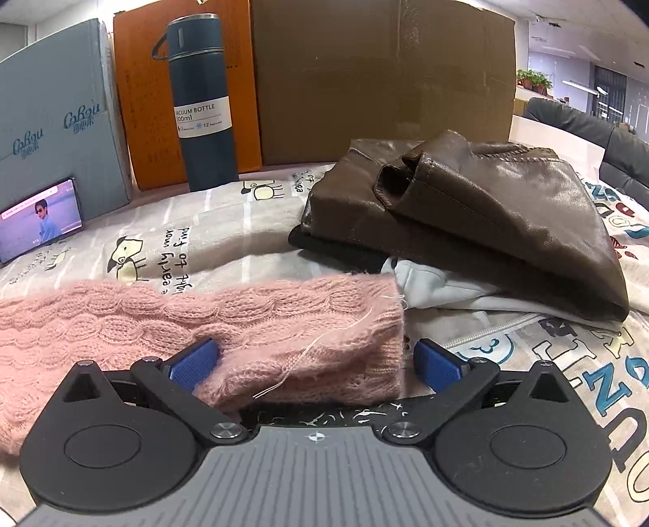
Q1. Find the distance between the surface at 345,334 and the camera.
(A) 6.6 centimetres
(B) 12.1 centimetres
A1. (B)

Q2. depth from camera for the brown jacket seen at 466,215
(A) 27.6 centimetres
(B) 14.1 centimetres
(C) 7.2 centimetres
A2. (B)

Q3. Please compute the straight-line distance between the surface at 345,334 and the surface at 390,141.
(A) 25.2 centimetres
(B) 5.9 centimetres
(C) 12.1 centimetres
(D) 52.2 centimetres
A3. (A)

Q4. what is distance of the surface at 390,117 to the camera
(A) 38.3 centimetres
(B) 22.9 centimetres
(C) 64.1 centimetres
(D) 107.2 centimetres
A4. (A)

